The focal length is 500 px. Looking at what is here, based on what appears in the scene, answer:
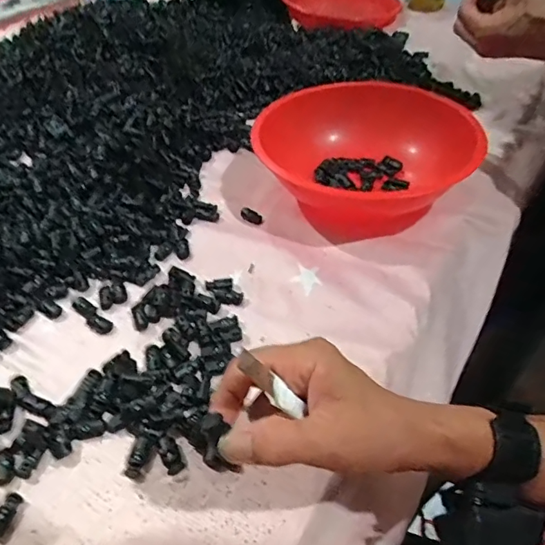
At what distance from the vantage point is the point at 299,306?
1.544 ft

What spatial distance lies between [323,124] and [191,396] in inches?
14.57

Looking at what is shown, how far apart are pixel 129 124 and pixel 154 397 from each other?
1.191 feet

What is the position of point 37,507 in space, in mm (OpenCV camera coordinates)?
(-163, 163, 347)

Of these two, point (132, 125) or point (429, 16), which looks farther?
point (429, 16)

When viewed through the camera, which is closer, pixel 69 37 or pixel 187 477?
pixel 187 477

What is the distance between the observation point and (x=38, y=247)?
0.507 m

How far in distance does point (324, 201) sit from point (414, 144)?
159 mm

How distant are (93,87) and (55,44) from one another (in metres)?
0.130

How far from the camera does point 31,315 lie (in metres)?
0.475

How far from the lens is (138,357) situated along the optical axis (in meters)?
0.433

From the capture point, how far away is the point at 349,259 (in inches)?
19.87

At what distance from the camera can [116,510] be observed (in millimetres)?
342

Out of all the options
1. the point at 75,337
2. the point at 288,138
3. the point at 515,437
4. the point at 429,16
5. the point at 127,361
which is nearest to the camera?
the point at 515,437

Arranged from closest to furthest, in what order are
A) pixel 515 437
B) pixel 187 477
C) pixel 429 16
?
pixel 515 437 < pixel 187 477 < pixel 429 16

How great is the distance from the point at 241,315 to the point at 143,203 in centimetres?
19.8

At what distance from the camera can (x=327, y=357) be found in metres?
0.288

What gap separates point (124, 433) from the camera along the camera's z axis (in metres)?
0.383

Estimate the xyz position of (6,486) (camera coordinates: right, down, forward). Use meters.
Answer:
(-0.189, 0.152, 0.355)

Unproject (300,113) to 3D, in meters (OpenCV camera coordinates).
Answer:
(0.033, -0.188, 0.591)

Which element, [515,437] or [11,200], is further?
[11,200]

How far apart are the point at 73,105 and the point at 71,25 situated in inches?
6.12

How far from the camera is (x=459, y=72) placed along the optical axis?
813mm
